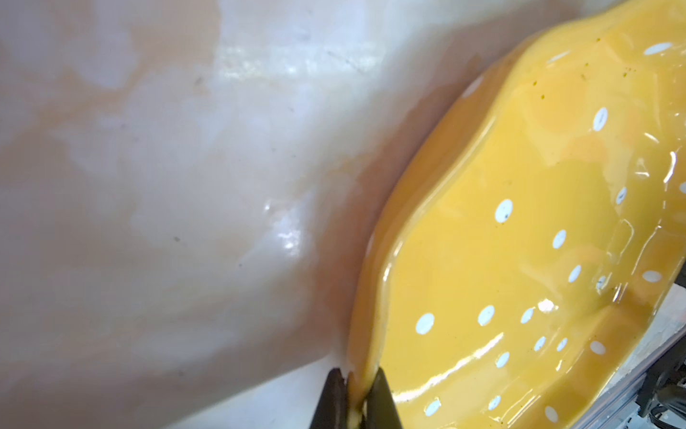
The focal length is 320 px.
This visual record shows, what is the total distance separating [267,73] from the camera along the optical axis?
6.9 centimetres

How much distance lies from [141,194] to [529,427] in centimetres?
19.9

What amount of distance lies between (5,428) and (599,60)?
182 millimetres

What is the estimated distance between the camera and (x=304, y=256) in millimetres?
91

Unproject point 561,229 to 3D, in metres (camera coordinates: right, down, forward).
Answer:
(0.090, 0.006, 0.129)

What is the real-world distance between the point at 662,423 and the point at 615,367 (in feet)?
1.119

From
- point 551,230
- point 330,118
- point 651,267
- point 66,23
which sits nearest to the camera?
point 66,23

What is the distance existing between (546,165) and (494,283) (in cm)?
4.4

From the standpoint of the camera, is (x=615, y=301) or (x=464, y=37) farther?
(x=615, y=301)

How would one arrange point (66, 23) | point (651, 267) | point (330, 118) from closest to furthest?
point (66, 23)
point (330, 118)
point (651, 267)

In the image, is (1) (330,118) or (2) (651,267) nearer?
(1) (330,118)

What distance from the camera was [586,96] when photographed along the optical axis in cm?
10.5

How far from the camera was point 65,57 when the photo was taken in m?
0.055

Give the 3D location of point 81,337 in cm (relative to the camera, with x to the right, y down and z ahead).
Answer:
(-5.6, 2.5, 7.2)

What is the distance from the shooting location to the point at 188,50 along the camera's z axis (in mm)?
62

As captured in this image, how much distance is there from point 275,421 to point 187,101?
0.095 metres

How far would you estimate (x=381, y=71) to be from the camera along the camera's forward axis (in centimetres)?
8.0

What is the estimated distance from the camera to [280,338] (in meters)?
0.097

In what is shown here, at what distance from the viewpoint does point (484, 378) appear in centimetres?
14.6

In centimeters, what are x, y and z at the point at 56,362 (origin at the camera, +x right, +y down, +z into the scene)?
(-6.1, 2.9, 7.2)

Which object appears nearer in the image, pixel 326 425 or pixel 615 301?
pixel 326 425

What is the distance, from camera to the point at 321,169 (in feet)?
0.271

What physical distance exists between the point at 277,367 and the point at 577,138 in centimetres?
12.6
